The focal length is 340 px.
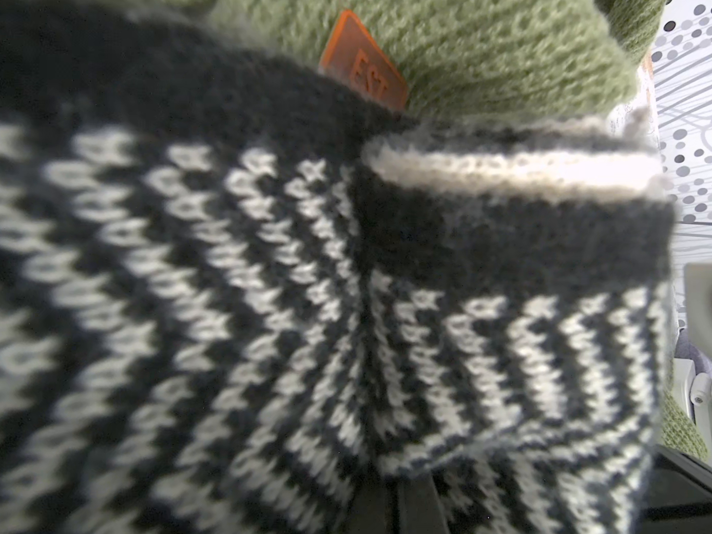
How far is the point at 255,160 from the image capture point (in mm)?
57

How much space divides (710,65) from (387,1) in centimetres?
61.6

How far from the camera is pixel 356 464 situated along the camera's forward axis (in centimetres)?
8.0

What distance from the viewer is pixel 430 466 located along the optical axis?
73 mm

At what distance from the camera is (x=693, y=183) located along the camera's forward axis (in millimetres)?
448

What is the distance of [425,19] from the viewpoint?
0.248ft

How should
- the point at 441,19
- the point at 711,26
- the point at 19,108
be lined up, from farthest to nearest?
the point at 711,26
the point at 441,19
the point at 19,108

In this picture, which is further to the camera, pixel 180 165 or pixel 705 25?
pixel 705 25

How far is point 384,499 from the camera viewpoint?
72 mm

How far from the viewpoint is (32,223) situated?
5.0cm

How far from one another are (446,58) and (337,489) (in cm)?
9.5

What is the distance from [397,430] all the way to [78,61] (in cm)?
7.9

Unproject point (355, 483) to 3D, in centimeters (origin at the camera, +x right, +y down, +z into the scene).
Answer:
(0.0, 4.5, 7.8)

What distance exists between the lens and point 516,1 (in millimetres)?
70

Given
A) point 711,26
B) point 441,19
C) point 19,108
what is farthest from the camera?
point 711,26

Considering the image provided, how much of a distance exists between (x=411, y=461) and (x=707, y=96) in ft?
2.097

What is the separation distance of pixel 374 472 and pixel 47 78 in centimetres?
8.6

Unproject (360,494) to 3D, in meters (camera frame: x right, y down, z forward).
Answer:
(0.001, 0.044, 0.073)

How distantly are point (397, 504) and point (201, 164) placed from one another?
0.225ft

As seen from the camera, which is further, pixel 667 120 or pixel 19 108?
pixel 667 120

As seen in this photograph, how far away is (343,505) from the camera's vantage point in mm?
78

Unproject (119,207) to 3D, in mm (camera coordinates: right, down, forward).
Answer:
(-33, -8, 52)

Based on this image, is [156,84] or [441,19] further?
[441,19]
